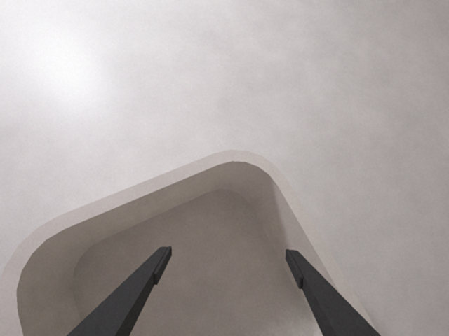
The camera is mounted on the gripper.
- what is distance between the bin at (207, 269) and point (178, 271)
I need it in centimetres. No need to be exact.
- 2 cm.
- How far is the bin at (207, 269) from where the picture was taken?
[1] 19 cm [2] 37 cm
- 1
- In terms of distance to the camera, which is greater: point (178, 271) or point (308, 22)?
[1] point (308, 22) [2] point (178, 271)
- 1
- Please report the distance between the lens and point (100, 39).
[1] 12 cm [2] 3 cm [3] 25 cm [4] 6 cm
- 3
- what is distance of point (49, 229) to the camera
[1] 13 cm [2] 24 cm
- 1
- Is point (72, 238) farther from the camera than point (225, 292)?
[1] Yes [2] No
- 2
